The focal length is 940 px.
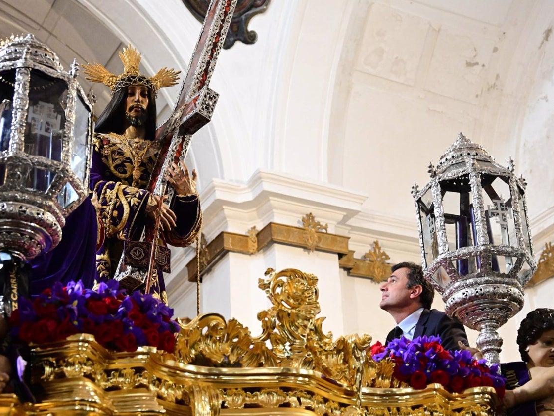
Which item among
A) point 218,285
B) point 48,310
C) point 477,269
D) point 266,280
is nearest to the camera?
point 48,310

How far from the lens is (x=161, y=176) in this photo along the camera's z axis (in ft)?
14.7

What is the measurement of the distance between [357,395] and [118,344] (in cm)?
93

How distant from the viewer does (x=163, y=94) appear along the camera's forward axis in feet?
29.1

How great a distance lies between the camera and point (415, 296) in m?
4.82

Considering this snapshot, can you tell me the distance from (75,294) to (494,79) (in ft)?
24.4

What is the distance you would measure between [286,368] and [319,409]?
0.19 meters

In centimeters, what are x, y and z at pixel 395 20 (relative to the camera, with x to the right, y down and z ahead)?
(115, -182, 914)

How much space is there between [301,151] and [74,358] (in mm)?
5932

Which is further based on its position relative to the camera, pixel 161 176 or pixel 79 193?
pixel 161 176

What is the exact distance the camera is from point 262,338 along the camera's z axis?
131 inches

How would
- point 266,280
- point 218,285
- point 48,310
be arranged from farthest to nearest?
1. point 218,285
2. point 266,280
3. point 48,310

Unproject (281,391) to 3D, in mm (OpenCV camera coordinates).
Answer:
(14, 622, 3186)

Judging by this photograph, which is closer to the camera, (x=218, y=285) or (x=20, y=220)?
(x=20, y=220)

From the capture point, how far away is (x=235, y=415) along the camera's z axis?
3093 millimetres

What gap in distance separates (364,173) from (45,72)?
6213mm

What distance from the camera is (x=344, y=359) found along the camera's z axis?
344 centimetres

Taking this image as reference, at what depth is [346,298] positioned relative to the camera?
8619 mm

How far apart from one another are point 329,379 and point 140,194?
1518mm

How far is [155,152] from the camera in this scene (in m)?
4.76

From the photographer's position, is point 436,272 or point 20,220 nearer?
point 20,220

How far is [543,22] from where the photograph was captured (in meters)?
9.33

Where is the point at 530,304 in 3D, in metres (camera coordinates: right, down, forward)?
(2.41, 0.92, 8.94)
